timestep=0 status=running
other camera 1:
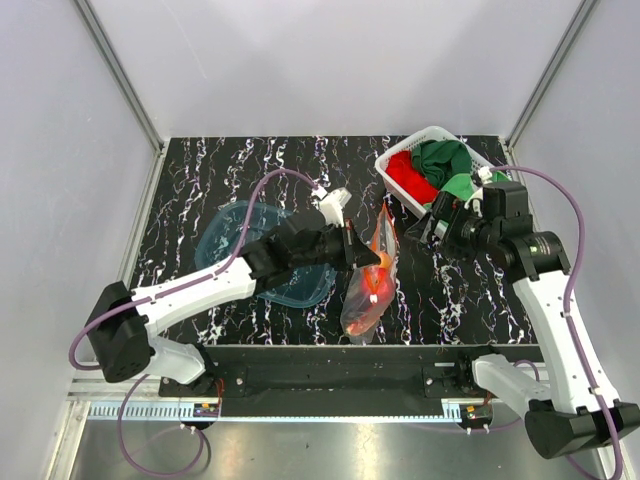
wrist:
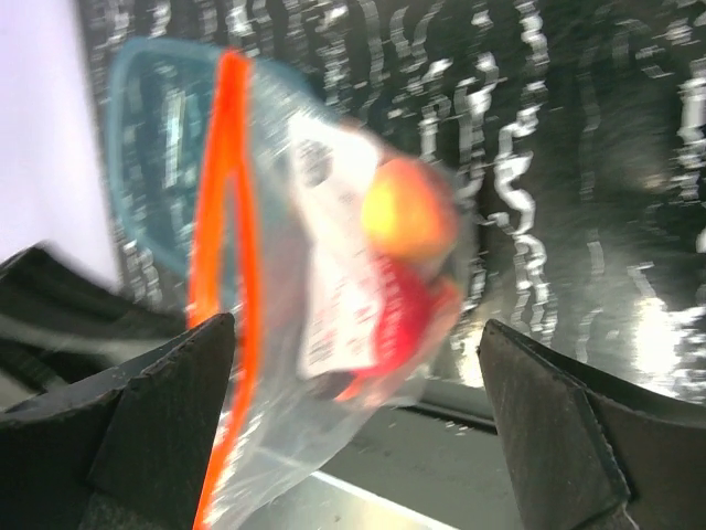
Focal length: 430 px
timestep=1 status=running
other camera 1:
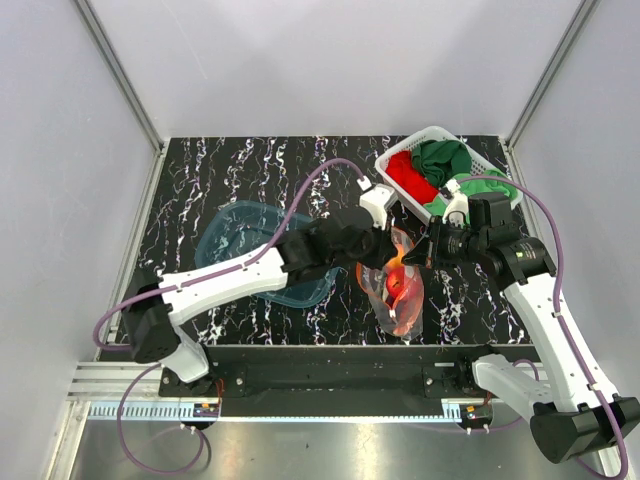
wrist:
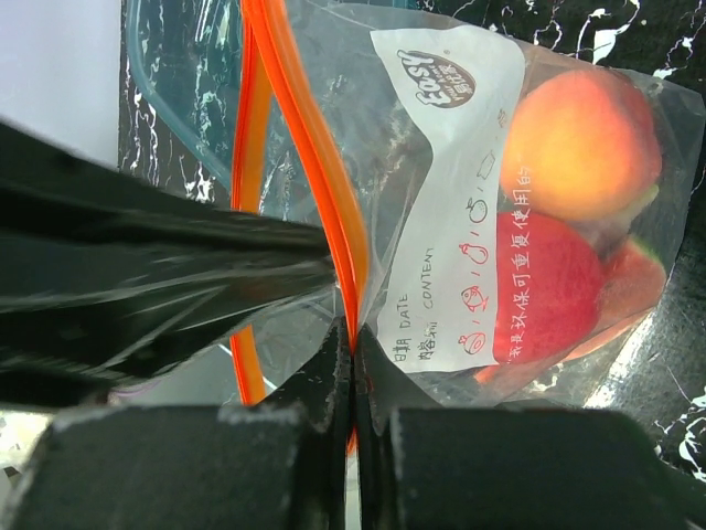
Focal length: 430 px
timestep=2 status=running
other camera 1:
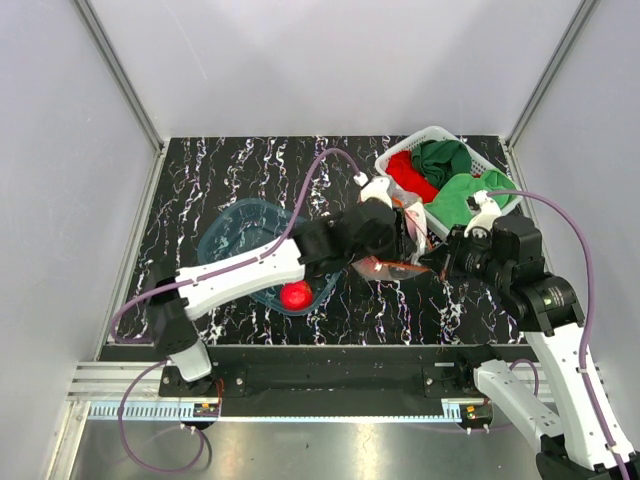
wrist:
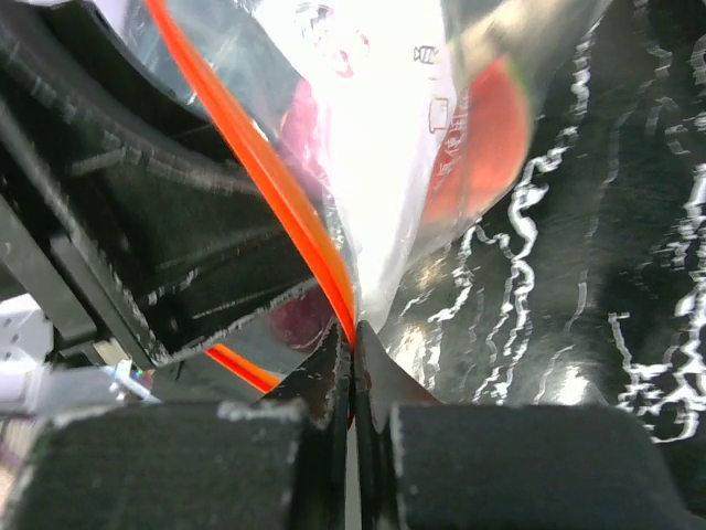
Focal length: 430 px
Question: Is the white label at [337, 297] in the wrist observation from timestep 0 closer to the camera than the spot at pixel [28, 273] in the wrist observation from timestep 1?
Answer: no

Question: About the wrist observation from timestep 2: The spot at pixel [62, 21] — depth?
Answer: 13.1 centimetres

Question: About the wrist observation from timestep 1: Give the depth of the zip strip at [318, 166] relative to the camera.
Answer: 11.3 centimetres

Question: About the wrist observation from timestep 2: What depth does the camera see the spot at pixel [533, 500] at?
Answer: 3.0 centimetres

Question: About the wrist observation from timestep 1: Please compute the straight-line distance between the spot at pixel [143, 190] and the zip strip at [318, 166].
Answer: 5.4 centimetres

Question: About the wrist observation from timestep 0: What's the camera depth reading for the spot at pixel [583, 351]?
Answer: 34.3 centimetres

